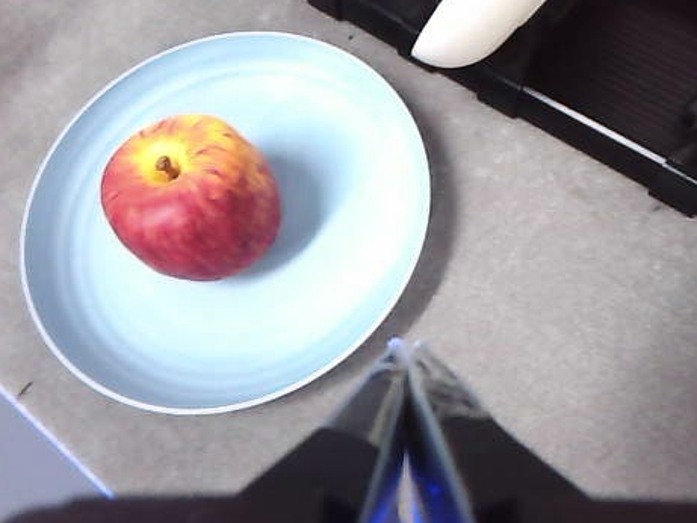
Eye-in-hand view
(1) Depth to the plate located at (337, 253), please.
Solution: about 33.4 cm
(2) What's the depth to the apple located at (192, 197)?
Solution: about 28.2 cm
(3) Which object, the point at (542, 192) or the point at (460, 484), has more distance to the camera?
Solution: the point at (542, 192)
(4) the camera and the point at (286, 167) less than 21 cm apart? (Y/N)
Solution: N
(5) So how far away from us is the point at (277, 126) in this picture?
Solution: about 36.9 cm
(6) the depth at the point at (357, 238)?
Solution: about 33.4 cm
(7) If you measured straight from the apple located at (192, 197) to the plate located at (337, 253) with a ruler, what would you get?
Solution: about 8.1 cm
